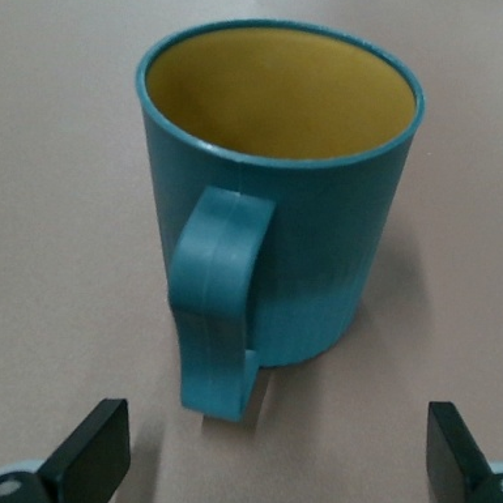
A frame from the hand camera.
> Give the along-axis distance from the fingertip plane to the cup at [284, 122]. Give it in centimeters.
3 centimeters
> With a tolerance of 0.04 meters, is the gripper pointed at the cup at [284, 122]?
no
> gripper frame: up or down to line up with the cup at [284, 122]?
up
